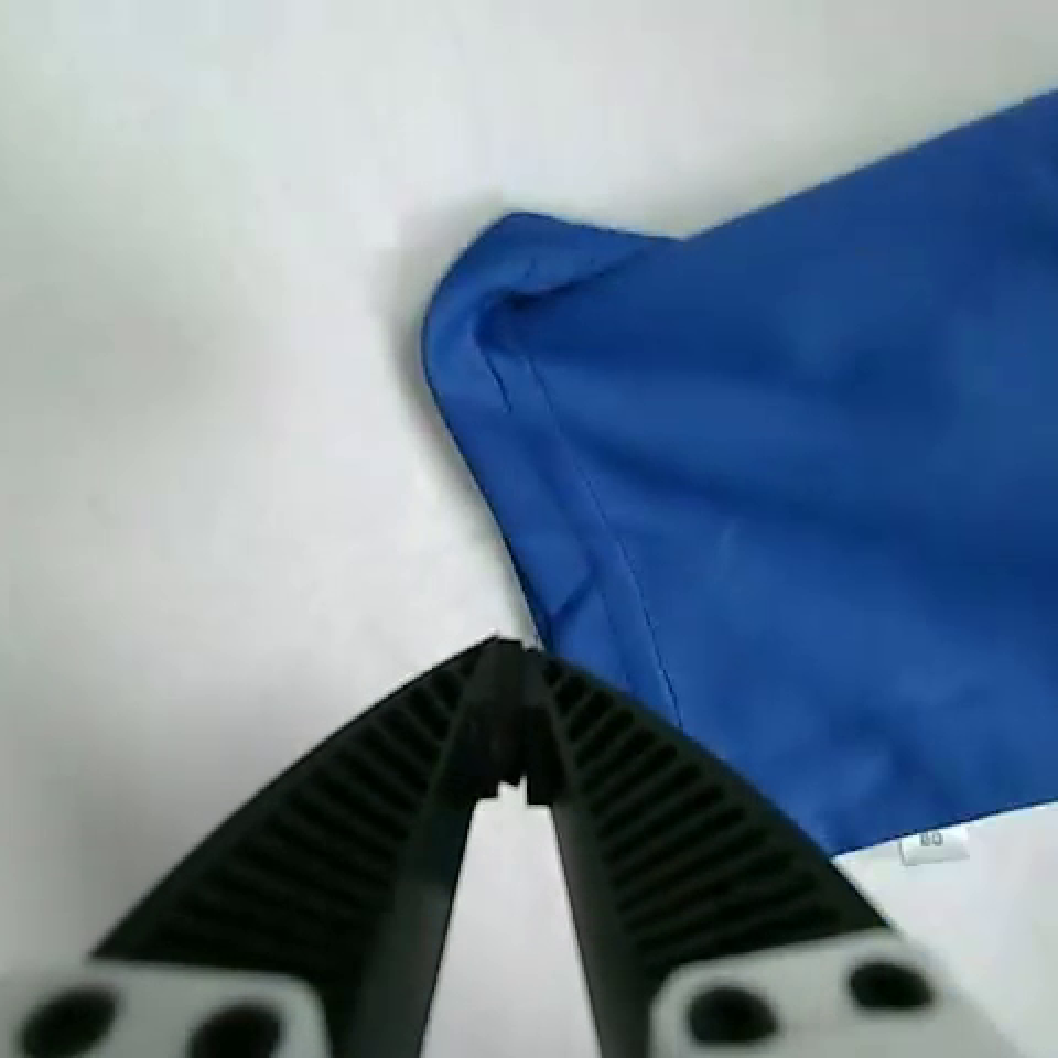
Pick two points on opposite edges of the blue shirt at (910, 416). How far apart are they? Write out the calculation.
Real size ≈ 14.0 cm
Opposite edges: (847, 178), (1016, 808)
Apparent size = sqrt((1016 - 847)^2 + (808 - 178)^2) = 652 px
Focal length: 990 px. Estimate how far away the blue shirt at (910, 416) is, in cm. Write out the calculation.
Distance from the camera = focal length * real size / apparent size = 990 * 14.0 / 652 = 21.3 cm
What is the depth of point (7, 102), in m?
0.198
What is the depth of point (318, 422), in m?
0.210
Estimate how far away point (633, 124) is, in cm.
18.9
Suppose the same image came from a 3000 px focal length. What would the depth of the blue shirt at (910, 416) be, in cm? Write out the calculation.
Distance from the camera = focal length * real size / apparent size = 3000 * 14.0 / 652 = 64.4 cm
